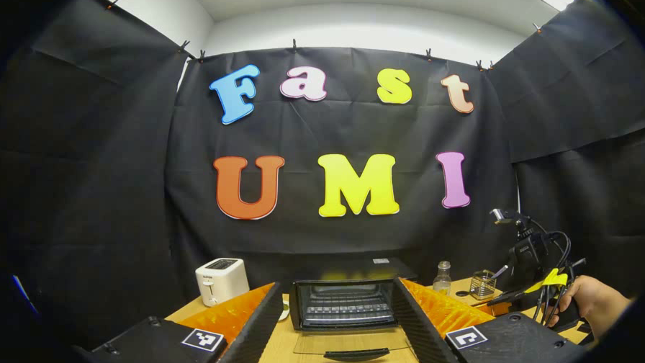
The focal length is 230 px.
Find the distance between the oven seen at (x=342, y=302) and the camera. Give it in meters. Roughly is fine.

Roughly 0.63 m from the viewpoint.

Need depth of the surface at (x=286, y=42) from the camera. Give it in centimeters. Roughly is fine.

Approximately 115 cm.

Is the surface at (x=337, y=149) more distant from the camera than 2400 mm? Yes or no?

No

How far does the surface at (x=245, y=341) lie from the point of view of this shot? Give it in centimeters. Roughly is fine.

It's 7 cm away.

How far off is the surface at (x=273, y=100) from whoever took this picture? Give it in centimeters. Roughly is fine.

The surface at (x=273, y=100) sits about 102 cm away.

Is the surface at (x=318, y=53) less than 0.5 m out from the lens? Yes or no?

No

